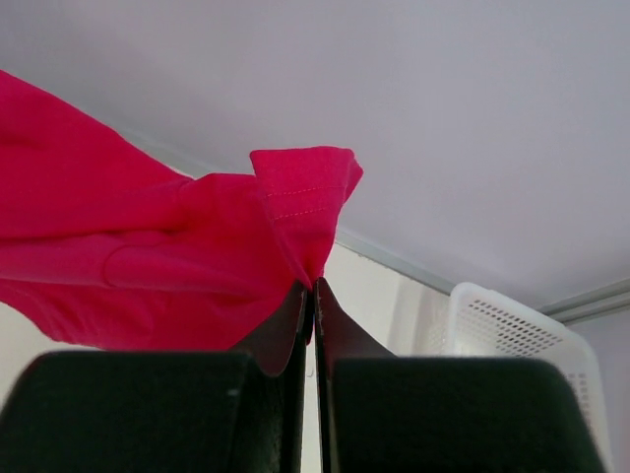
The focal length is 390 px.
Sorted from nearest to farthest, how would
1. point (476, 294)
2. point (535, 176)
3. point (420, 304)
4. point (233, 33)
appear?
1. point (233, 33)
2. point (535, 176)
3. point (476, 294)
4. point (420, 304)

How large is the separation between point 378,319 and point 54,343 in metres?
0.410

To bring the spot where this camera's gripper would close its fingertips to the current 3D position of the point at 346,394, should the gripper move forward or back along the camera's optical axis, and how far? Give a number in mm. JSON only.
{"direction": "back", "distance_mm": 117}

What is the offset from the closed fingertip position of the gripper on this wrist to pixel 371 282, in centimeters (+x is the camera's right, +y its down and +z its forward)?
(8.8, 5.4, 45.0)

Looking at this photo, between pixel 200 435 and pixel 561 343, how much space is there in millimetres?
676

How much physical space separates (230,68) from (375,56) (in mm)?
166

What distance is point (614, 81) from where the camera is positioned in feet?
1.115

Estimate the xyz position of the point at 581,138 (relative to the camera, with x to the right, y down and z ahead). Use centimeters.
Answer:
(27.2, -10.0, 39.1)

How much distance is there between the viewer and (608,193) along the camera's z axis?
0.437 m

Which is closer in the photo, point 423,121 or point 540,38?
point 540,38

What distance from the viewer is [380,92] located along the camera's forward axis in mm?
410

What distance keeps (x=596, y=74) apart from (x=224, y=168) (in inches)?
18.21

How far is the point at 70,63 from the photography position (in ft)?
1.624

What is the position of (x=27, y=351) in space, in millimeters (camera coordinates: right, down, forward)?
(-308, 123, 406)

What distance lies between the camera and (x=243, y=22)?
1.270 feet

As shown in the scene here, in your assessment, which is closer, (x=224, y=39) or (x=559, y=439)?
(x=559, y=439)

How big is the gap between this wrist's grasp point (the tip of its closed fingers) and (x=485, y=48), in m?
0.314

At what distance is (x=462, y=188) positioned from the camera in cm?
49.1

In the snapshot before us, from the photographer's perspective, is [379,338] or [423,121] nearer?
[423,121]

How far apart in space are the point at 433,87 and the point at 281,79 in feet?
0.544

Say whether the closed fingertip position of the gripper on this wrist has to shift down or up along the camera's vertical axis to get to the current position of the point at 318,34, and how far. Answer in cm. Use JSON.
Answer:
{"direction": "up", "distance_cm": 21.6}

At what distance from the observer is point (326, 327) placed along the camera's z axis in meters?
0.093

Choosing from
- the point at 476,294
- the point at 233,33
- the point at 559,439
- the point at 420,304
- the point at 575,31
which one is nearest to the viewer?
the point at 559,439

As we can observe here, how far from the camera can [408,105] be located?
41.5 centimetres

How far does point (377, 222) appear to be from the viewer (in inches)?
23.29

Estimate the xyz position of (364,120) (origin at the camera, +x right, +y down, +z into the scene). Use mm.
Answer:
(56, -133, 446)

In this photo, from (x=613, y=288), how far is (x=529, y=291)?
0.113 metres
